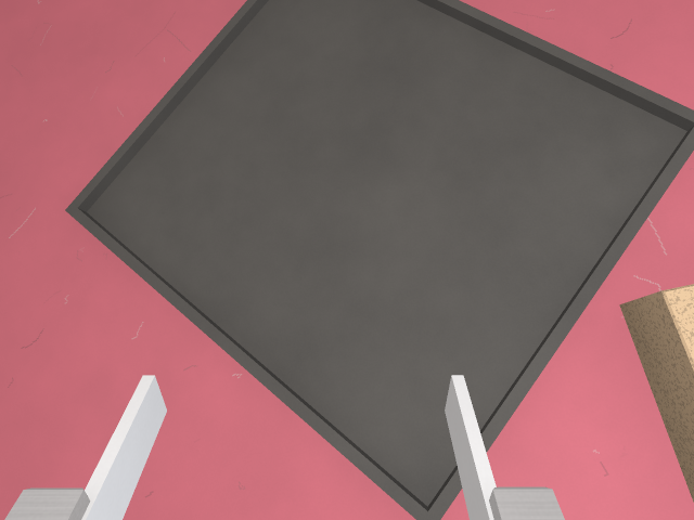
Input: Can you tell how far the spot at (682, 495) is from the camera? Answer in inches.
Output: approx. 7.5 in
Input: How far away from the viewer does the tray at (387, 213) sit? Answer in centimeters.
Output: approx. 24.0 cm
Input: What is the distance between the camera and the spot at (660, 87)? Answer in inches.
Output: approx. 9.3 in
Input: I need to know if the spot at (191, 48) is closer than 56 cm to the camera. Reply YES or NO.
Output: YES
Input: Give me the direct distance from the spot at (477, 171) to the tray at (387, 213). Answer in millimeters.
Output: approx. 54 mm
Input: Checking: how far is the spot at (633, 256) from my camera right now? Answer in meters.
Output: approx. 0.217 m
